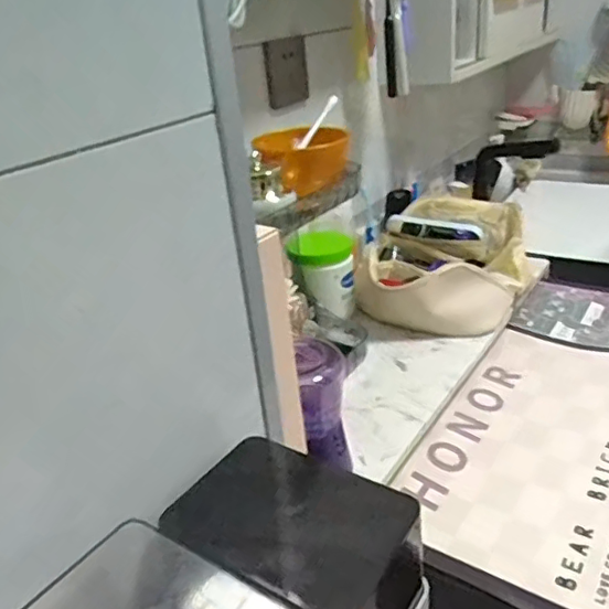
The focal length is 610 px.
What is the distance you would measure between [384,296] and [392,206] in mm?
296

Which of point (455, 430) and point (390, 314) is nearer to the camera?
point (455, 430)

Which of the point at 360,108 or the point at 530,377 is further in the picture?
the point at 360,108

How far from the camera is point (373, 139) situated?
3.183ft

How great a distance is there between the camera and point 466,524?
0.569 m

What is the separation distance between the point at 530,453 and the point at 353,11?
0.598 metres

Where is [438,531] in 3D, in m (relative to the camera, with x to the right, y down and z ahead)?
(0.124, 0.209, 0.565)

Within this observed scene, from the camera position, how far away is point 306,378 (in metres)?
0.540

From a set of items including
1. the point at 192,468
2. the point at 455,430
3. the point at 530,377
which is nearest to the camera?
the point at 192,468

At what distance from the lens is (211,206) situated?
338 millimetres

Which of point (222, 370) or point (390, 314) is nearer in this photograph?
point (222, 370)

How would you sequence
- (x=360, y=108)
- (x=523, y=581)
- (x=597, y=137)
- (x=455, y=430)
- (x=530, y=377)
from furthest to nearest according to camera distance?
(x=597, y=137)
(x=360, y=108)
(x=530, y=377)
(x=455, y=430)
(x=523, y=581)

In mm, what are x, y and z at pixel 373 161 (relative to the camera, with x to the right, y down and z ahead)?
(112, -232, 993)

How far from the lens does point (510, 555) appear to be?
1.753 ft

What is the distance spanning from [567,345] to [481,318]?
125 millimetres

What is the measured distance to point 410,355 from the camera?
75.9 centimetres

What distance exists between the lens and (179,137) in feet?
1.028

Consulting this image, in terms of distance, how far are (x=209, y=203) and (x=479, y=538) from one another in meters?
0.404

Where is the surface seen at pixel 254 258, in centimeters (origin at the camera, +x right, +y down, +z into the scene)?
(-3.0, -2.8, 36.8)

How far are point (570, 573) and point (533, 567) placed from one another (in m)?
0.029

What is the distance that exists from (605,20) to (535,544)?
39.98 inches

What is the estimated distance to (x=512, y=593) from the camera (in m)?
0.505

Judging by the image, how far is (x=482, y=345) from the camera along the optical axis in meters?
0.742
